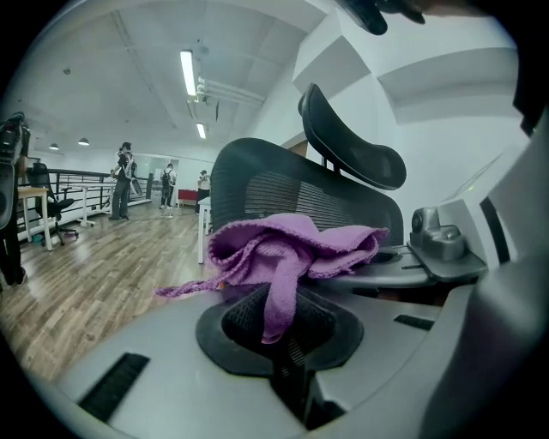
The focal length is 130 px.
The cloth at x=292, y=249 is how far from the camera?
approx. 9.7 centimeters
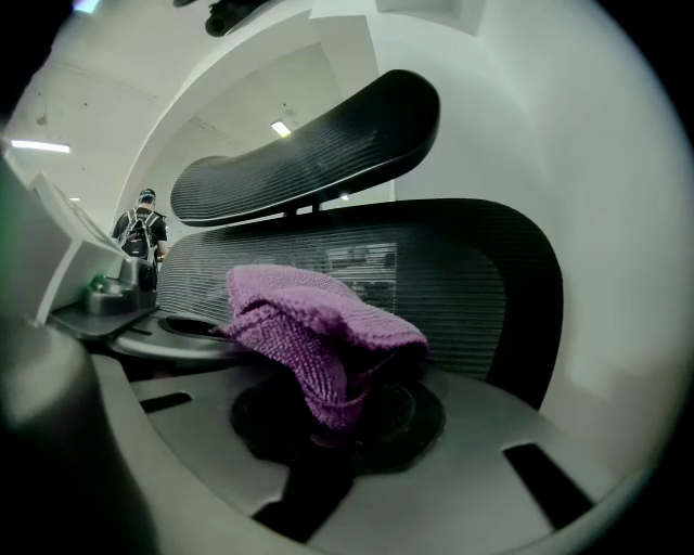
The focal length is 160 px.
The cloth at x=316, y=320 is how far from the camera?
approx. 7.3 centimeters
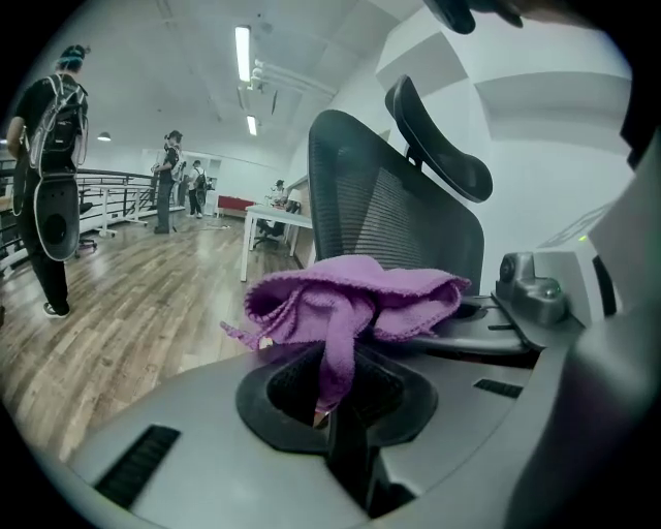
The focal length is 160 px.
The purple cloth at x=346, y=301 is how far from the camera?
approx. 9.5 centimeters
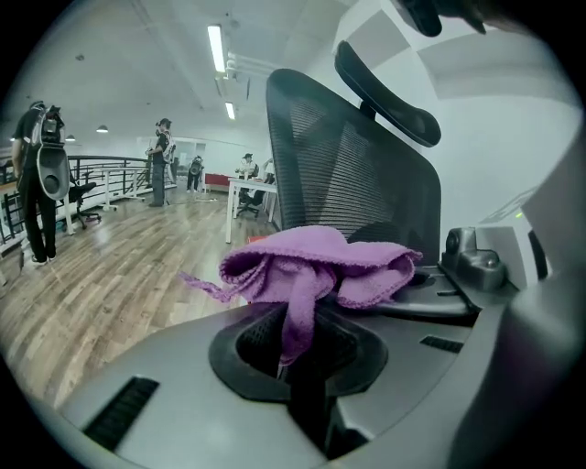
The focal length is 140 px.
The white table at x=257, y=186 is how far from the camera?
approx. 151.9 centimeters
